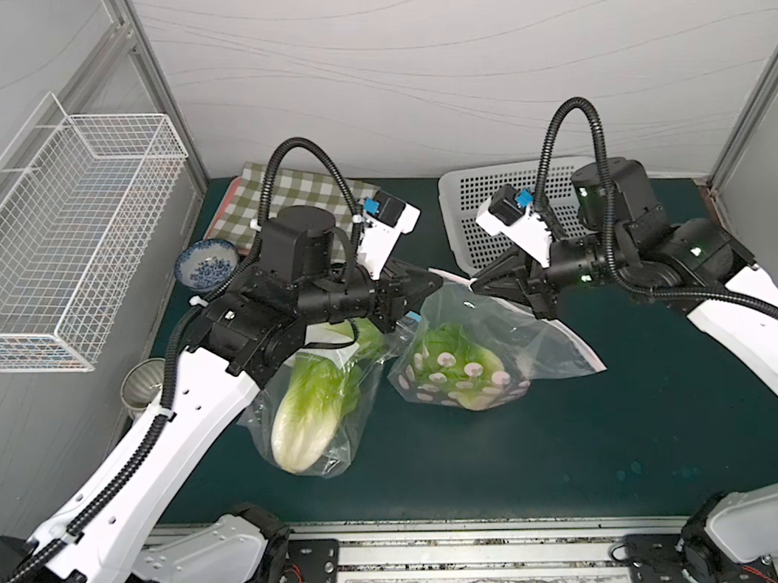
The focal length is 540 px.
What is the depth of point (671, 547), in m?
0.763
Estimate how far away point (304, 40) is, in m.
0.995
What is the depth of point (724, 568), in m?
0.654
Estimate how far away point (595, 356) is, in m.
0.672
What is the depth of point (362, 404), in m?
0.886
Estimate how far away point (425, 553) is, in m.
0.771
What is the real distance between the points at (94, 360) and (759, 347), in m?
0.674
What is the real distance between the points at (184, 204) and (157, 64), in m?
0.327
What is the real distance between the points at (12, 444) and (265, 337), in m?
0.500
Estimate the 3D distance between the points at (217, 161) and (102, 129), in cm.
44.1
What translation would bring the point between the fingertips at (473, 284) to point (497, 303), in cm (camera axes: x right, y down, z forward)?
2.9, 2.3, -0.1
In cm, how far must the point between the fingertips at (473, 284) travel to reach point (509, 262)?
7.1
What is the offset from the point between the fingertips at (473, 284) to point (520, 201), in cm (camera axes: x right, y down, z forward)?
4.2, -9.5, -10.0
